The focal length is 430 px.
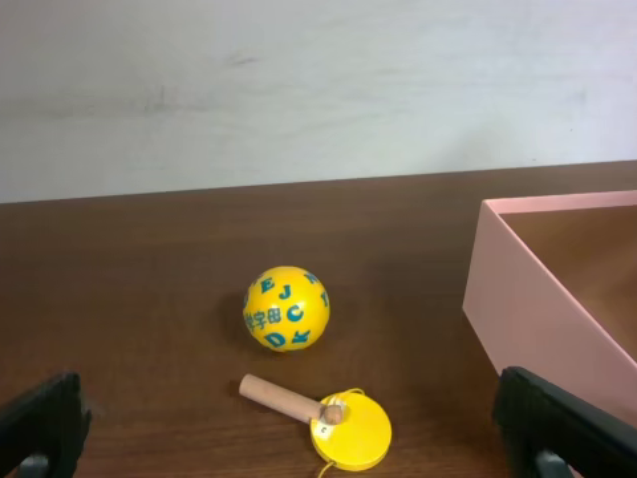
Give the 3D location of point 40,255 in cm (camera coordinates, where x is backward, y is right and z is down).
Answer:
(-46.6, -31.3, 1.9)

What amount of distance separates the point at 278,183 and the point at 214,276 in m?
0.23

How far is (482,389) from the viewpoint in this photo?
0.30m

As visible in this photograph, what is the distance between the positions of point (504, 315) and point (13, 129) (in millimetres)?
613

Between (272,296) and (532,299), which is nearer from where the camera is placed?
(532,299)

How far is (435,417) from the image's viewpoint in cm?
28.5

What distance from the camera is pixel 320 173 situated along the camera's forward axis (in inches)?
24.38

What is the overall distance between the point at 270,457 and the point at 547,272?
7.71 inches

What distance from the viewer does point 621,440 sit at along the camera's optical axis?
0.06 m

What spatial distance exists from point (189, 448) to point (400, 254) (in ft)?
0.91

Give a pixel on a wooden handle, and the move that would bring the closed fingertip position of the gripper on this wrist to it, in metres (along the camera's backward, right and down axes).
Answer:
(283, 398), offset (-0.185, -0.017, 0.070)

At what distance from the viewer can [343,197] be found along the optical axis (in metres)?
0.57

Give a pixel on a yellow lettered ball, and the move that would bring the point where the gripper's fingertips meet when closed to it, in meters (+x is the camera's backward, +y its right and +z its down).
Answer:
[287,310], offset (-0.222, -0.017, 0.018)

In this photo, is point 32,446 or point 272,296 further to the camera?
point 272,296

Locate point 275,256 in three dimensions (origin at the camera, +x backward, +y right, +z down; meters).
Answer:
(-0.455, -0.046, 0.019)

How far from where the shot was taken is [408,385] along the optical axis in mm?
308

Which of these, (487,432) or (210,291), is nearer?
(487,432)

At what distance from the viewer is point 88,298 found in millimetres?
400

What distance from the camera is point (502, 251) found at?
0.980ft
